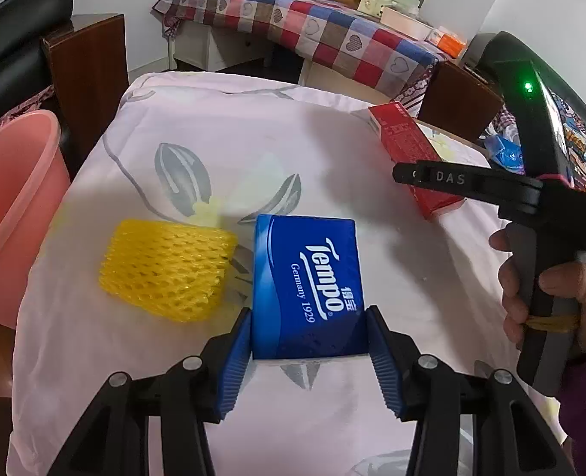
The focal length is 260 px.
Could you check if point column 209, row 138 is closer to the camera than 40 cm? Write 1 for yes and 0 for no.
1
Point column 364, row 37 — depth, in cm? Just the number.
56.7
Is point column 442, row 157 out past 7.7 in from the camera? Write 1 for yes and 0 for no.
1
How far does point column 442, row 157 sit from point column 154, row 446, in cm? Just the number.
37.7
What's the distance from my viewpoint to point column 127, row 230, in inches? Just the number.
5.6
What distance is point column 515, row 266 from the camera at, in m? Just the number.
0.126
